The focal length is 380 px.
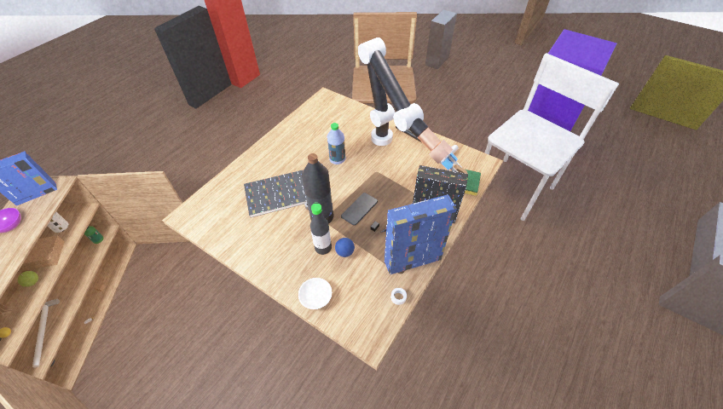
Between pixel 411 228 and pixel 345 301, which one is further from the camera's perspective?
pixel 345 301

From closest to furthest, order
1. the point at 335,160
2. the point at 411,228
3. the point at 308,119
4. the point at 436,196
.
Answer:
the point at 411,228, the point at 436,196, the point at 335,160, the point at 308,119

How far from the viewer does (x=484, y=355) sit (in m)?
1.966

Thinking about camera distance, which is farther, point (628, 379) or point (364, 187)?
point (628, 379)

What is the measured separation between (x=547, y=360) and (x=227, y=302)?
1755mm

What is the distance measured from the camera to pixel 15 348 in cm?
159.2

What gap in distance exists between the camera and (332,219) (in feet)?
4.582

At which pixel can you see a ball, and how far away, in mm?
(344, 247), 1258 mm

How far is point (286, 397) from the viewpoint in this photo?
1856 mm

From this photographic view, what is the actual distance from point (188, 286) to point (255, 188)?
1.102m

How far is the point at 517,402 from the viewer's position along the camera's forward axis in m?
1.830

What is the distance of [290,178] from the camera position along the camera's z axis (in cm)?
151.2

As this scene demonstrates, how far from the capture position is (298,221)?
4.594 feet

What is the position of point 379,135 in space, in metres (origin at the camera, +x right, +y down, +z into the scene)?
(0.079, -0.294, 1.623)

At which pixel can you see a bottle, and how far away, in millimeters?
[320,231], 1202 millimeters

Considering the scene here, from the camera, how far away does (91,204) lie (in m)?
2.068

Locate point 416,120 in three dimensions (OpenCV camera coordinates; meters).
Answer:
(0.188, -0.288, 1.297)

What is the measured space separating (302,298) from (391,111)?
823 mm

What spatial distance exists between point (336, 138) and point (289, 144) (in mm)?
283

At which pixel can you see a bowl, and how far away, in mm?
(315,293), 1220 mm
